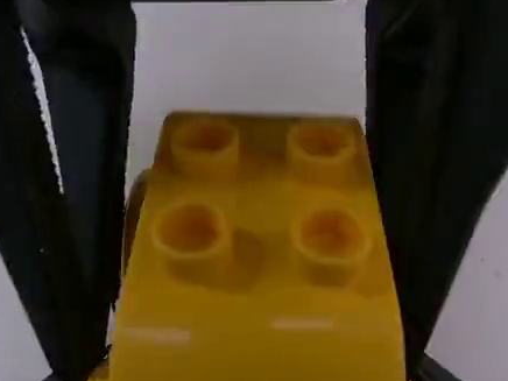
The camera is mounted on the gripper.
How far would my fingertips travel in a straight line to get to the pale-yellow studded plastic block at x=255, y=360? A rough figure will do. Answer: 4 cm
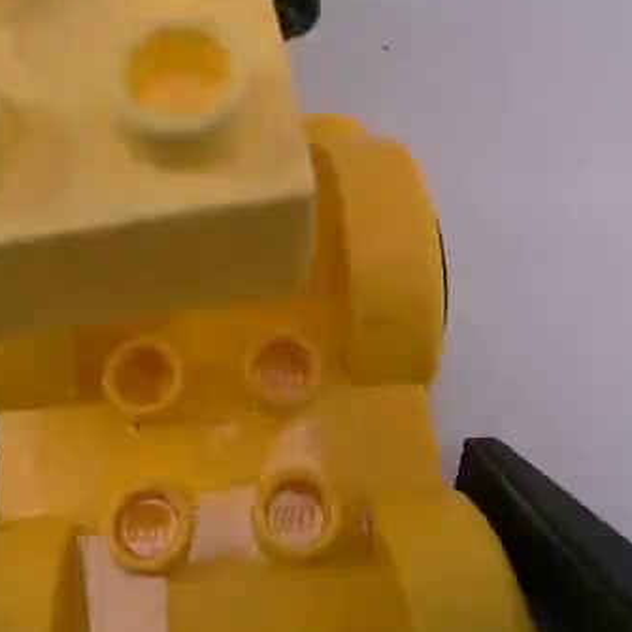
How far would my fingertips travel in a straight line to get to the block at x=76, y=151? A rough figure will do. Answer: 6 cm
